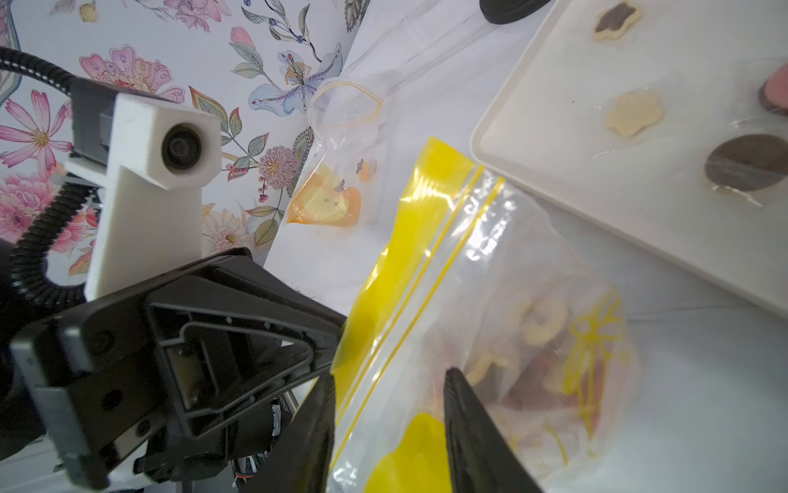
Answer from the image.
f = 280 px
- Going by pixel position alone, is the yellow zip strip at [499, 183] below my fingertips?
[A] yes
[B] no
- [B]
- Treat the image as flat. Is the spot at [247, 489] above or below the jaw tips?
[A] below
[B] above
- [A]
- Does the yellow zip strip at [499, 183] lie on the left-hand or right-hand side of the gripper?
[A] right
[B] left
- [A]
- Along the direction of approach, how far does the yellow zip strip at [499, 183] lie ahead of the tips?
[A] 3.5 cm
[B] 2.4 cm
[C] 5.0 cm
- [B]
